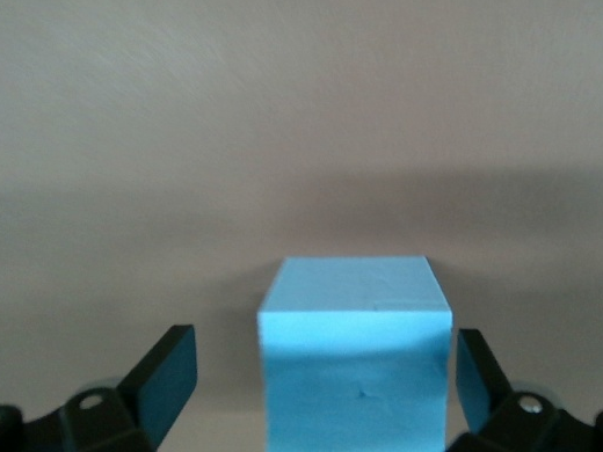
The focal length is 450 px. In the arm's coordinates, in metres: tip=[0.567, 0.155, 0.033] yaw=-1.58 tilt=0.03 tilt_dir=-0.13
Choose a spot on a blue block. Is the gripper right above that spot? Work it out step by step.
Blue block: pixel (355, 329)
Going straight down, the gripper lands at: (330, 338)
Gap right in the image ~ 0.010 m
Gap up in the image ~ 0.012 m
Image right, in the arm's axes = (cos(yaw), sin(yaw)) = (cos(-1.58), sin(-1.58)) = (-0.009, -1.000)
Image up, in the arm's axes = (-sin(yaw), cos(yaw)) = (1.000, -0.009)
Move = gap right * image right + gap up * image up = 0.010 * (-0.009, -1.000) + 0.012 * (1.000, -0.009) = (0.012, -0.010) m
New position = tip + move = (0.567, 0.155) + (0.012, -0.010) = (0.579, 0.145) m
Length of the move = sqrt(0.012**2 + (-0.010)**2) = 0.016 m
Lined up (within 0.02 m)? 0.016 < 0.02, so yes
